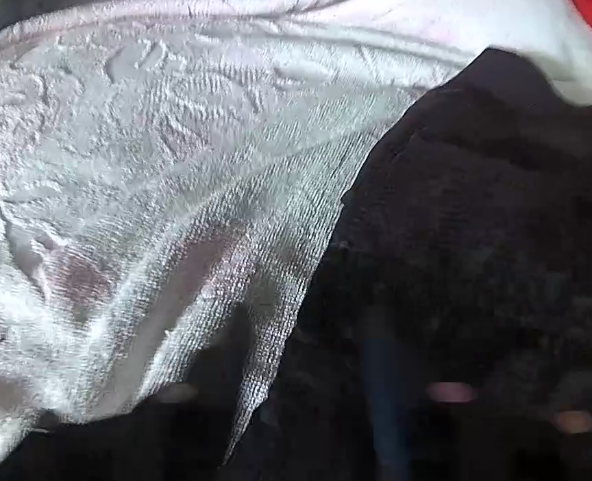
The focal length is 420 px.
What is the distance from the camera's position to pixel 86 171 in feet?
0.650

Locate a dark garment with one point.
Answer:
(569, 270)

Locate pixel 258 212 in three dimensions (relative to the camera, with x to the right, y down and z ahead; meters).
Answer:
(-0.017, -0.013, 0.192)

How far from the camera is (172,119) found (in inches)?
8.80

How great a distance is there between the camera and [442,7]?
0.970ft

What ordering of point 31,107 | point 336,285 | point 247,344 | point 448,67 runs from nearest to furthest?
point 336,285 → point 247,344 → point 31,107 → point 448,67

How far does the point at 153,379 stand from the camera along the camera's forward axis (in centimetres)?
14.4

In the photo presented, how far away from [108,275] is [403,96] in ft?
0.669

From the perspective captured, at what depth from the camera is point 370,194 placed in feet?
0.525

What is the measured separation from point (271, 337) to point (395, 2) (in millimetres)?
288

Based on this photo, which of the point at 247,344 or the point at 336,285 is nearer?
the point at 336,285

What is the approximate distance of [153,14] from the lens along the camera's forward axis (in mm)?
295

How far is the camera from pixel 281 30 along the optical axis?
0.950 feet

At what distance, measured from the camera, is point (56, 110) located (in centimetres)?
22.2

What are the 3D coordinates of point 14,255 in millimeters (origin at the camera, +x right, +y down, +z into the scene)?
(-135, 10, 169)

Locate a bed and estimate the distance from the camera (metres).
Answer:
(89,175), 0.197 metres

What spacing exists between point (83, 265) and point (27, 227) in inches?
1.72

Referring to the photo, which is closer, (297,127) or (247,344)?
(247,344)

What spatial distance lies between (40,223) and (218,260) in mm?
94
